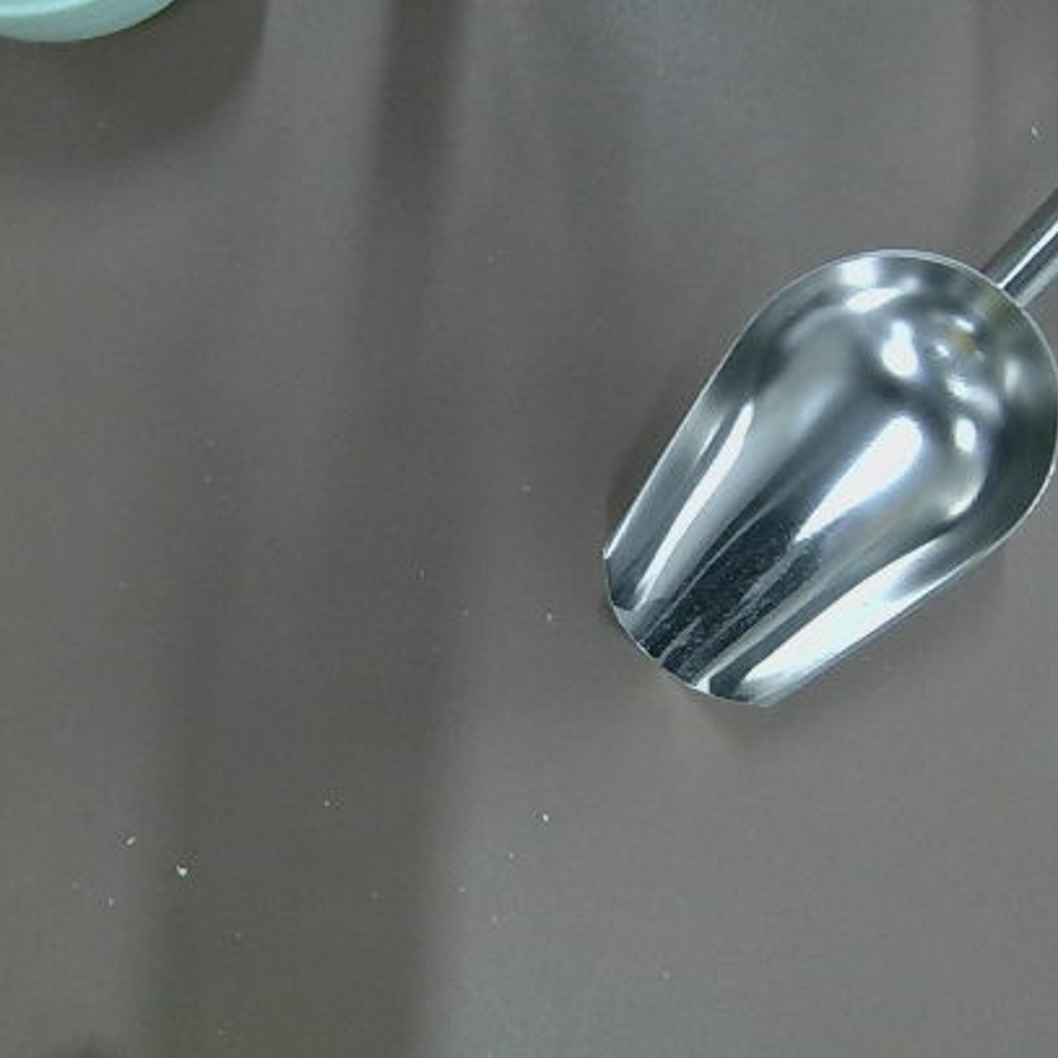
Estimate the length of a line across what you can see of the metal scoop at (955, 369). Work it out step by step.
Physical span ≈ 8.5 cm
Edge pixels: (872, 252), (1042, 492)
Apparent span = √((1042 - 872)² + (492 - 252)²) = 294 px
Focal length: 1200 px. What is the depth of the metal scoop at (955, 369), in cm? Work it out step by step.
Depth = focal length × physical span / apparent span = 1200 × 8.5 / 294 = 34.7 cm
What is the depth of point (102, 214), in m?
0.406
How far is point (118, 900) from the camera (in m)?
0.388
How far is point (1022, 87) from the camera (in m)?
0.395
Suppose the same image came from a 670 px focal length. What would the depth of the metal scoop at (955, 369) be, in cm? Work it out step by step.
Depth = focal length × physical span / apparent span = 670 × 8.5 / 294 = 19.4 cm
